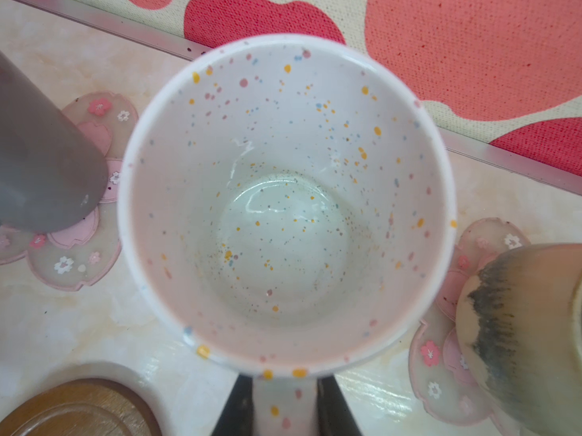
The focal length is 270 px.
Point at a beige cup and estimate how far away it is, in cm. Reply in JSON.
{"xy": [559, 309], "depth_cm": 12.1}
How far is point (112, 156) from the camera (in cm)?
21.8
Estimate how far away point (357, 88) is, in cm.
8.3
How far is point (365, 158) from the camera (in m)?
0.101
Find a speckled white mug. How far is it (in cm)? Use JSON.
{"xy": [286, 210], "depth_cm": 13.8}
